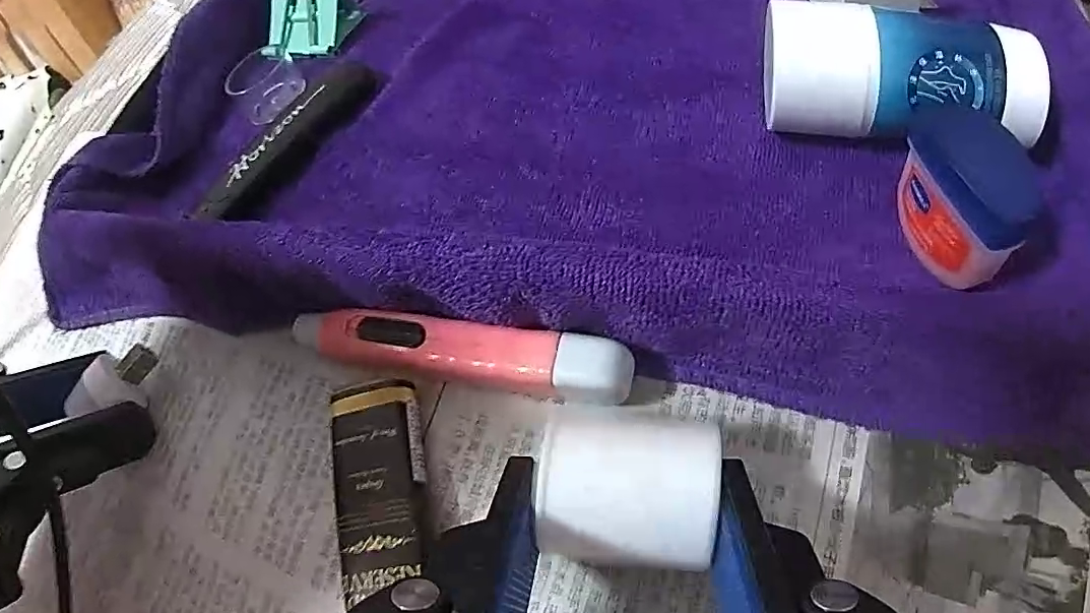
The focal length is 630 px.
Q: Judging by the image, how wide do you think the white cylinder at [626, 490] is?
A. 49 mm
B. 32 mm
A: B
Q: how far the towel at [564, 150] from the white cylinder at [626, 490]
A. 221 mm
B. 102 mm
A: B
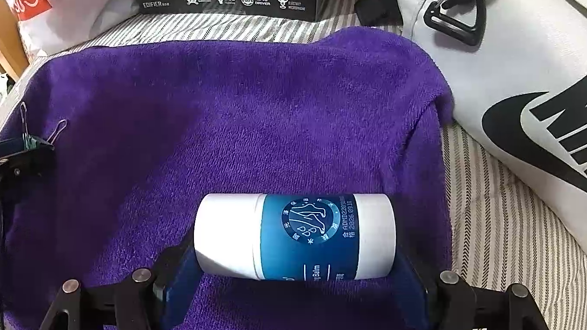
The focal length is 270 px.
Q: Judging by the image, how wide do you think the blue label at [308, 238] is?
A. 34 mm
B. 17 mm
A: A
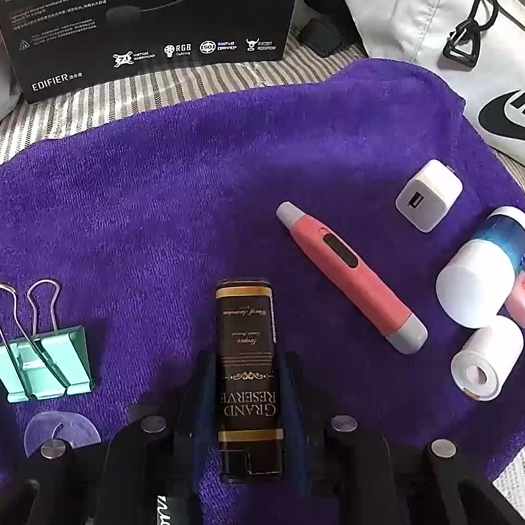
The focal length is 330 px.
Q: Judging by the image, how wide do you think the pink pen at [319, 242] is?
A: 15 mm
